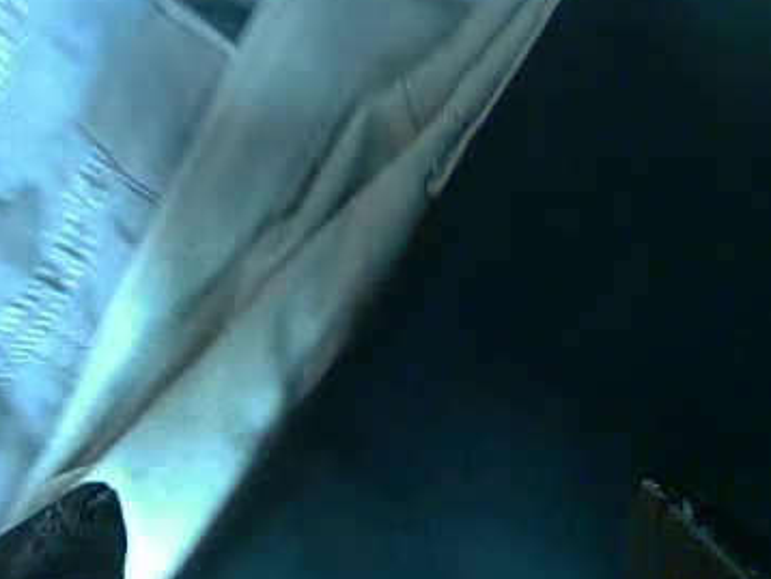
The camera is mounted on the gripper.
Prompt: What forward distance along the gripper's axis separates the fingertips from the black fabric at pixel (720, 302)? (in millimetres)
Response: 75

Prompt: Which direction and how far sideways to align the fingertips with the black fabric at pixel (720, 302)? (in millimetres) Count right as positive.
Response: +82

